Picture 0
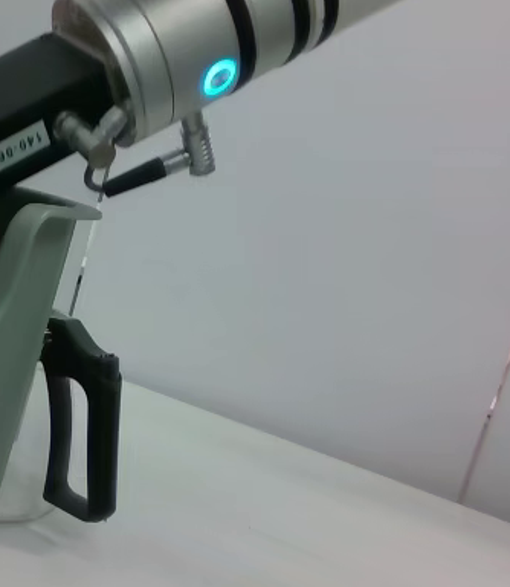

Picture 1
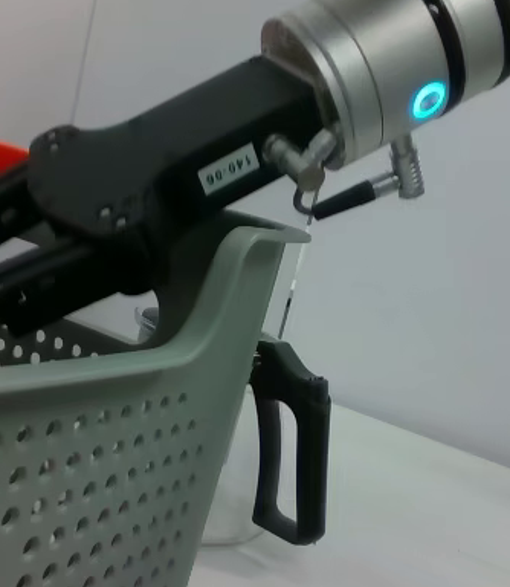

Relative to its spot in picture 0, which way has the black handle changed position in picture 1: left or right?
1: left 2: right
2

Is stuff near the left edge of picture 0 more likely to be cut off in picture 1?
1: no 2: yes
1

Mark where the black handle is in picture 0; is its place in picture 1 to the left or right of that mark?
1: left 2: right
2

